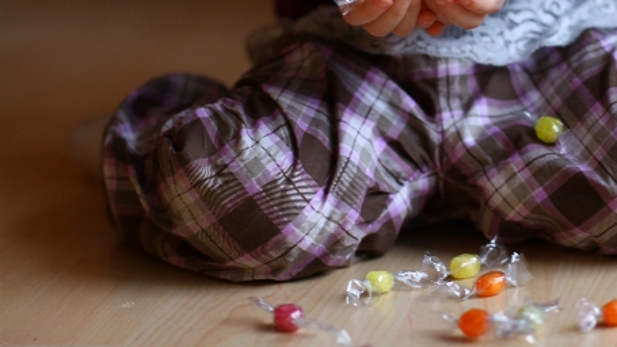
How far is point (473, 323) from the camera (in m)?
0.66
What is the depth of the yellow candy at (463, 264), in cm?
75.7
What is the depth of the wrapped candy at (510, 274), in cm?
73.1
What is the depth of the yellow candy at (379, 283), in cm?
73.6
